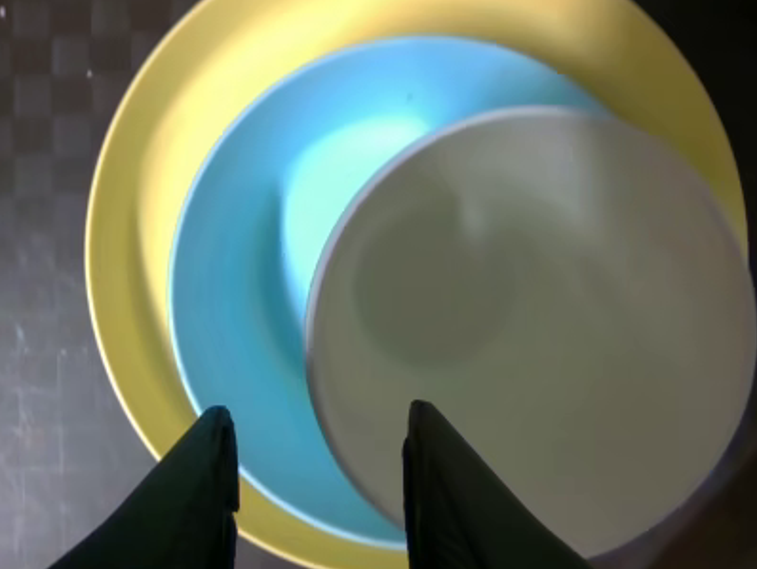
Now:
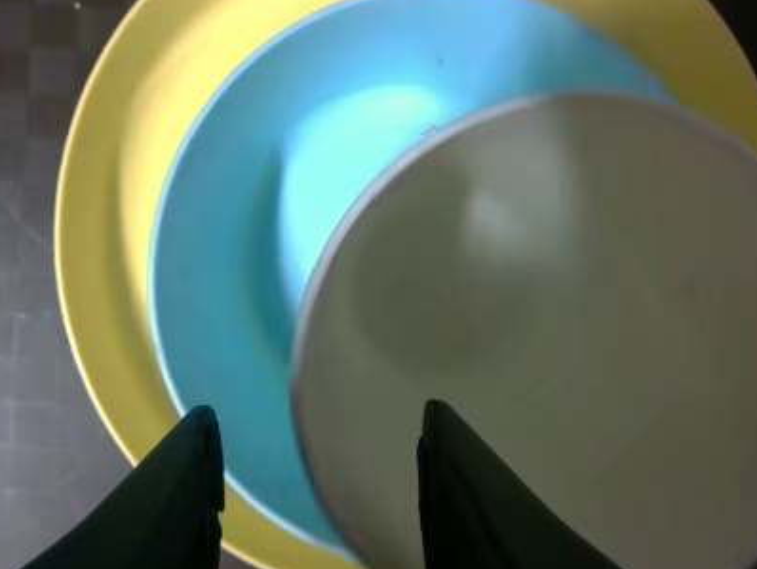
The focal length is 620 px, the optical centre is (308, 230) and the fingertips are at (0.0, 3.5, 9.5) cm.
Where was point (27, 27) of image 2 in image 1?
[48, 97]
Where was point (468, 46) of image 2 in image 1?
[440, 84]
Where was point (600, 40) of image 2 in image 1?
[556, 76]
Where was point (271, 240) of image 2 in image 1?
[276, 264]
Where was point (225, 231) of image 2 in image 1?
[233, 260]
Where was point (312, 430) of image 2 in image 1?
[334, 426]
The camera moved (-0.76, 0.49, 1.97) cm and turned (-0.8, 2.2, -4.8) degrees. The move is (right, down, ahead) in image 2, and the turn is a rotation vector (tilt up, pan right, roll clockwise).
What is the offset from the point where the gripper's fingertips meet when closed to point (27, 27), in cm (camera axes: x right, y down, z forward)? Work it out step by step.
Match in image 1: (48, 97)
Lens distortion: small
Without the rotation = (48, 97) rotated by (0.8, -2.2, 4.8) degrees = (31, 63)
Shift in y = 63 - 27 = 36 px
Pixels from centre = 63 - 230 = -167 px
Depth = (focal length × move down - pixels from centre × move ahead) / shift = (620 × 0.49 - (-167) × 1.97) / 36 = (303.8 - (-328.99)) / 36 = 632.79 / 36 = 17.6 cm
Right of the camera = (x - centre x) × depth / focal length = (27 - 308) × 17.6 / 620 = -8.0 cm
Down from the camera = (y - centre y) × depth / focal length = (27 - 230) × 17.6 / 620 = -5.8 cm
From the fingertips = (right, down, depth) - fingertips = (-8.0, -5.8, 17.6) - (0.0, 3.5, 9.5) = (-8.0, -9.3, 8.1) cm
Would closing now pinch that exact spot? no
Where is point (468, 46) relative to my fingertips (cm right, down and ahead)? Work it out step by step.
Match in image 1: (440, 84)
Lens distortion: small
Without the rotation = (440, 84) rotated by (0.8, -2.2, 4.8) degrees = (428, 87)
Shift in y = 87 - 46 = 41 px
Pixels from centre = 87 - 230 = -143 px
Depth = (focal length × move down - pixels from centre × move ahead) / shift = (620 × 0.49 - (-143) × 1.97) / 41 = (303.8 - (-281.71)) / 41 = 585.51 / 41 = 14.3 cm
Right of the camera = (x - centre x) × depth / focal length = (468 - 308) × 14.3 / 620 = 3.7 cm
Down from the camera = (y - centre y) × depth / focal length = (46 - 230) × 14.3 / 620 = -4.2 cm
From the fingertips = (right, down, depth) - fingertips = (3.7, -4.2, 14.3) - (0.0, 3.5, 9.5) = (3.7, -7.7, 4.8) cm
Would closing now pinch that exact spot? no
